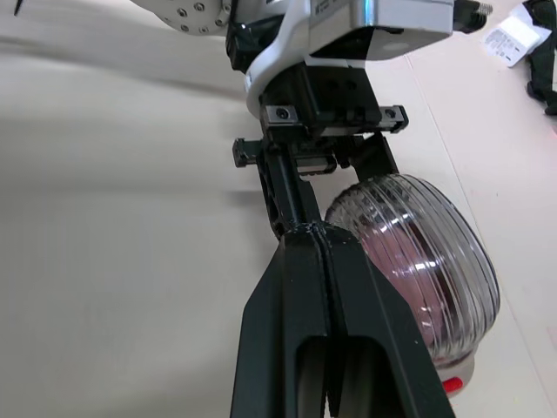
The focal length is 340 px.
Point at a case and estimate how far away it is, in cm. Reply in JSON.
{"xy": [418, 261], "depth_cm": 11.0}
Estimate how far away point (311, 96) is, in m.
0.136
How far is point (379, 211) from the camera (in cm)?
12.8
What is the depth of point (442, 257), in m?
0.110
